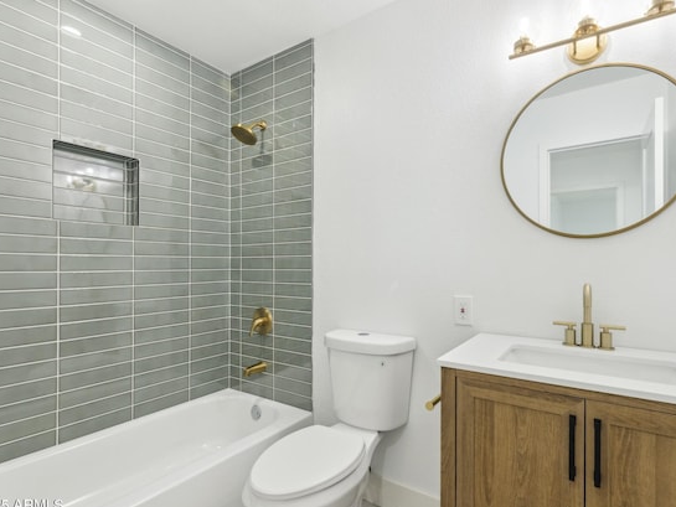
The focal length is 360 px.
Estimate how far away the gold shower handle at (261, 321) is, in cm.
222.5
